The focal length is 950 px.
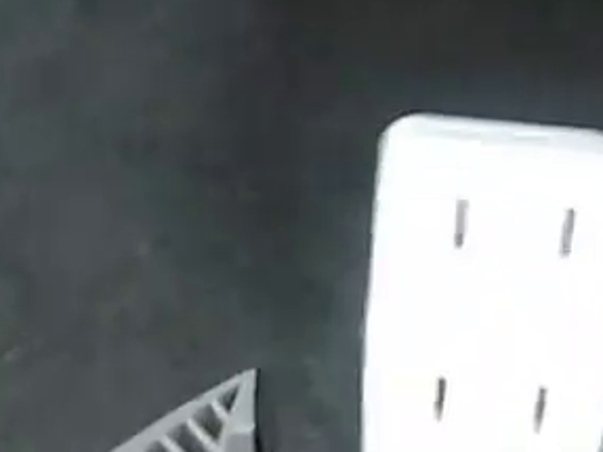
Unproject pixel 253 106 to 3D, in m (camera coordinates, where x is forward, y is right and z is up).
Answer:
(0.133, -0.007, 0.017)

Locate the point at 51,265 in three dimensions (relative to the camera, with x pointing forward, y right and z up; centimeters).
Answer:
(14.2, -3.7, -0.6)

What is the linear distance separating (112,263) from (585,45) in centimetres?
7.3

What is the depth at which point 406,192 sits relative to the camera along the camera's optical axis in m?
0.111

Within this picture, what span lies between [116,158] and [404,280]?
1.90 inches

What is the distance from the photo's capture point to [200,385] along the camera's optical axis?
0.142 metres

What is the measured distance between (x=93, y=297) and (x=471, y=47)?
6.5 centimetres

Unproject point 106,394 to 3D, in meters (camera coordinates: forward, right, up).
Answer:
(0.145, -0.030, -0.026)

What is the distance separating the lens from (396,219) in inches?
4.41

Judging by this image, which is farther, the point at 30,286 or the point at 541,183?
the point at 30,286

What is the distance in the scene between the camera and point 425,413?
0.383 ft

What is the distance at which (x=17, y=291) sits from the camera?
14.4 cm

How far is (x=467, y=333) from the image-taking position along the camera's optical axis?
0.372 ft

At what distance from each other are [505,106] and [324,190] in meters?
0.027

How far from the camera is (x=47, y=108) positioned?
137 millimetres

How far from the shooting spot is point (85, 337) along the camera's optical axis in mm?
144

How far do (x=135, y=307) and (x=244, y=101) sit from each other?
3.5 cm

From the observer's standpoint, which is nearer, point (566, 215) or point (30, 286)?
point (566, 215)

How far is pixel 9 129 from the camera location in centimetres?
13.9

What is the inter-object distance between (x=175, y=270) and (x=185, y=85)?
2.7cm
